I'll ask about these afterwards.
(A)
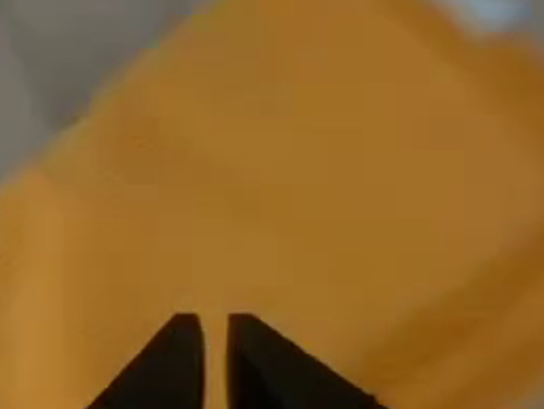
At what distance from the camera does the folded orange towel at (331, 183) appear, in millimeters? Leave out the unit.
143

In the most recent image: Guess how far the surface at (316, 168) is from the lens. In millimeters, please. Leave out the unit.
145

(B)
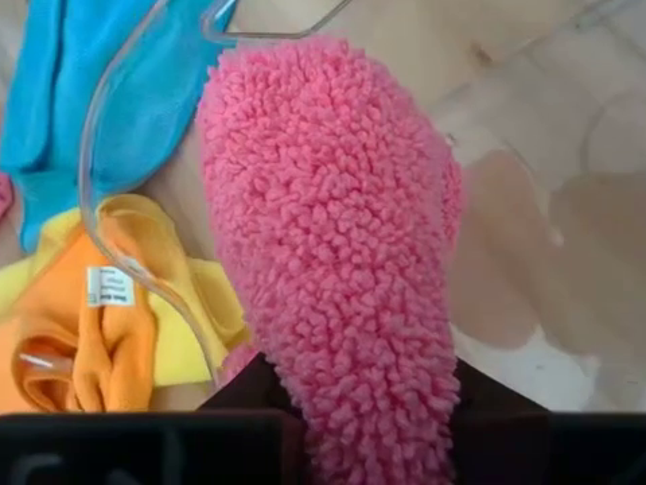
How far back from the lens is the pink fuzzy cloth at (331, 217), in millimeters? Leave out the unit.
70

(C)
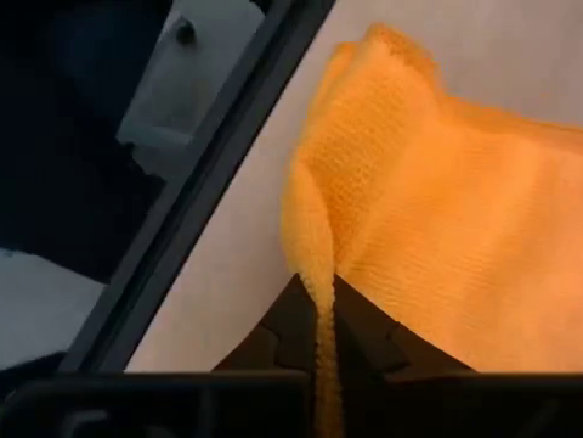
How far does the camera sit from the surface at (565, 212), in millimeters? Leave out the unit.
126

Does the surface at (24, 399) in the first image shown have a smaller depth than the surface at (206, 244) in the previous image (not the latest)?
Yes

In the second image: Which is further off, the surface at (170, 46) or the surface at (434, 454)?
surface at (170, 46)

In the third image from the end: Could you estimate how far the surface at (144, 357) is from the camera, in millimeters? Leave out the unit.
84

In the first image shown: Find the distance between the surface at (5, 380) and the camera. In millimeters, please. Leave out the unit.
139

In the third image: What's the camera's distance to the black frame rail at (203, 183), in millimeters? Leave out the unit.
142

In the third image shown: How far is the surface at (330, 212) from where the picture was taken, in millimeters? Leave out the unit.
110

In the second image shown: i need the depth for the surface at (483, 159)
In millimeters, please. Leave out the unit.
166

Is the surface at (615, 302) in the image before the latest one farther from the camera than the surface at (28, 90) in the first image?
No

